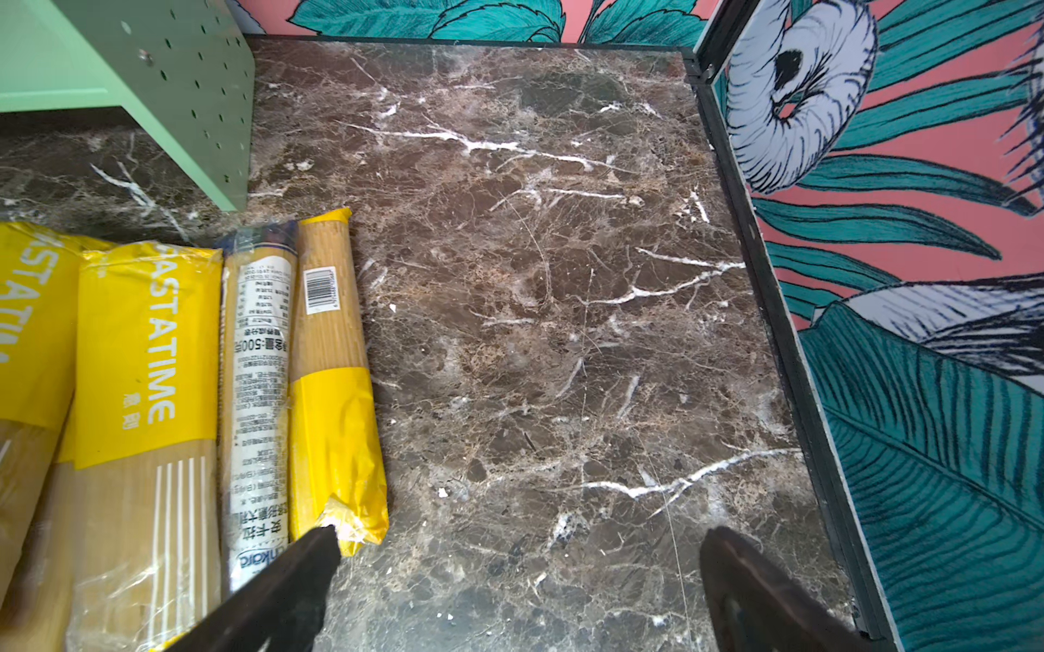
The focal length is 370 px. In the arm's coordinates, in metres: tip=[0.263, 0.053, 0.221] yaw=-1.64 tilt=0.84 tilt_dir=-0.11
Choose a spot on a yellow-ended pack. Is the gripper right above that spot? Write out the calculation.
Yellow-ended pack: pixel (147, 587)
Where the gripper would land: (500, 509)
Offset right in the image ≈ -0.195 m
Offset up in the image ≈ -0.032 m
Image right, in the arm's axes = (cos(yaw), sin(yaw)) = (cos(-1.64), sin(-1.64)) = (-0.069, -0.998)
Image up, in the arm's axes = (-sin(yaw), cos(yaw)) = (0.998, -0.069)
Move = offset right * image right + offset up * image up = -0.195 * (-0.069, -0.998) + (-0.032) * (0.998, -0.069) = (-0.018, 0.197) m
New position = tip + move = (0.263, 0.053) + (-0.018, 0.197) = (0.245, 0.250) m
Distance to move = sqrt((-0.018)^2 + 0.197^2) = 0.198 m
Lined up (within 0.02 m)? 0.198 >= 0.02, so no
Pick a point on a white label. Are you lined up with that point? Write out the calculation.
White label: pixel (259, 537)
Where the gripper would land: (500, 509)
Offset right in the image ≈ -0.154 m
Offset up in the image ≈ -0.012 m
Image right, in the arm's axes = (cos(yaw), sin(yaw)) = (cos(-1.64), sin(-1.64)) = (-0.069, -0.998)
Image up, in the arm's axes = (-sin(yaw), cos(yaw)) = (0.998, -0.069)
Move = offset right * image right + offset up * image up = -0.154 * (-0.069, -0.998) + (-0.012) * (0.998, -0.069) = (-0.001, 0.155) m
New position = tip + move = (0.263, 0.053) + (-0.001, 0.155) = (0.262, 0.208) m
Distance to move = sqrt((-0.001)^2 + 0.155^2) = 0.155 m
Lined up (within 0.02 m)? 0.155 >= 0.02, so no
